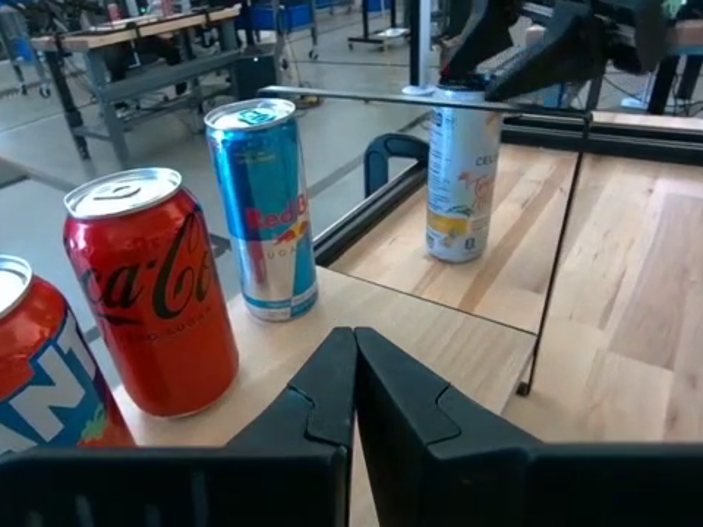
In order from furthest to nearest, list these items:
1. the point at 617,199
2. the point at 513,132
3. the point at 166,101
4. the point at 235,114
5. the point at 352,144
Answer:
the point at 166,101 → the point at 352,144 → the point at 513,132 → the point at 617,199 → the point at 235,114

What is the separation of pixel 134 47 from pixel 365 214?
11.796 ft

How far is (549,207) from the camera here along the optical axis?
533 millimetres

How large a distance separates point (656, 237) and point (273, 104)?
1.275 feet

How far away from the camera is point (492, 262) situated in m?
0.452

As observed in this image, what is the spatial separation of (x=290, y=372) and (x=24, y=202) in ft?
10.607

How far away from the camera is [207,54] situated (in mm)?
3534

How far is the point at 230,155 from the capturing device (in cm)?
25.7

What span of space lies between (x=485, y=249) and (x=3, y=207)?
3.251m

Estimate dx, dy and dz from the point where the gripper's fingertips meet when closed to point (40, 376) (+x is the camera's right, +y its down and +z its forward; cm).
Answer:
(-10.6, 1.8, 4.1)

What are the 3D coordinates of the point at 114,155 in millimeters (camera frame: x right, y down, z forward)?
(-1770, -806, 3411)

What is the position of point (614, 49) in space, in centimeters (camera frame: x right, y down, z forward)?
(17.8, -14.6, 33.7)

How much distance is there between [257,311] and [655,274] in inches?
13.32

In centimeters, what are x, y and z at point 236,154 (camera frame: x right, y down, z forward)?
(-6.3, -6.0, 25.5)

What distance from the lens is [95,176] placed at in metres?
3.101

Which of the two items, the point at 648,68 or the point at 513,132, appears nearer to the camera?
the point at 648,68

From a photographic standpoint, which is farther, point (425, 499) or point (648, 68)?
point (648, 68)

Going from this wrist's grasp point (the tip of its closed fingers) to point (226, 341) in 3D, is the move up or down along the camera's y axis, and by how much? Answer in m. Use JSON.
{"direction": "down", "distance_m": 0.023}

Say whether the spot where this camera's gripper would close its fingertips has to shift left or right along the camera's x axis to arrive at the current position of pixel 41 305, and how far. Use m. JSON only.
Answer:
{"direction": "left", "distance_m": 0.109}

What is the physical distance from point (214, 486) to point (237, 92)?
151.67 inches

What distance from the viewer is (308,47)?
530.2 centimetres

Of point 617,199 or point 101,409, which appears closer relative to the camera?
point 101,409

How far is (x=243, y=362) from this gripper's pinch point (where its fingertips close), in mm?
196

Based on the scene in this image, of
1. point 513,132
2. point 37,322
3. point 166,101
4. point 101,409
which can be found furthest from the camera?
point 166,101

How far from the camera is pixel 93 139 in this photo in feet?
12.052

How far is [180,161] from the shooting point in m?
3.248

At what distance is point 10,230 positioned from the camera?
2.489 metres
